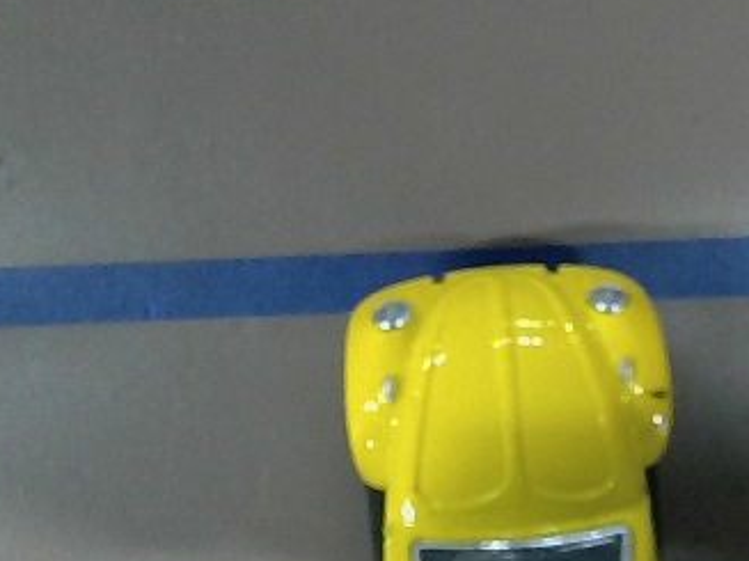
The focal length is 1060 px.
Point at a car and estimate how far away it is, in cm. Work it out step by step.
Position in the image: (516, 525)
Edges: (380, 558), (655, 552)
Apparent size = sqrt((655 - 380)^2 + (558 - 552)^2) = 275 px
Real size: about 3.9 cm
Depth = focal length * real size / apparent size = 1060 * 3.9 / 275 = 15.0 cm
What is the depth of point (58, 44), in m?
0.175
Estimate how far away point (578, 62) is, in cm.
17.5
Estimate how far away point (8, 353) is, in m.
0.183
